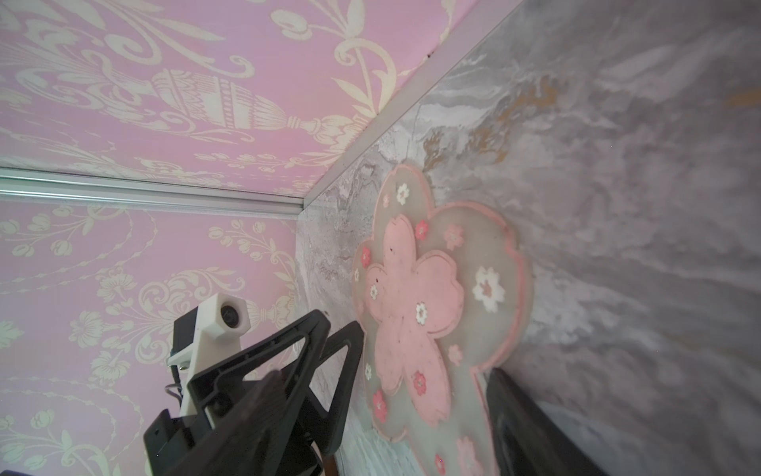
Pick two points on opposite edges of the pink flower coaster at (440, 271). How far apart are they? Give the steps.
Actual size ≈ 12.2 cm
Edge pixels: (410, 445), (458, 202)
Size in the image = √((458 − 410)² + (445 − 202)²) = 248 px
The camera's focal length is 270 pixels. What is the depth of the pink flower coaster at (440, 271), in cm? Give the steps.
Distance from the camera = focal length × actual size ÷ size in the image = 270 × 12.2 ÷ 248 = 13.3 cm
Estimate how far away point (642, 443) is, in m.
0.062
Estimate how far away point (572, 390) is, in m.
0.075
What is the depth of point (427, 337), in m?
0.133
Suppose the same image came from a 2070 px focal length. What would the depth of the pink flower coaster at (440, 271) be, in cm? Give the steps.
Distance from the camera = focal length × actual size ÷ size in the image = 2070 × 12.2 ÷ 248 = 101.8 cm
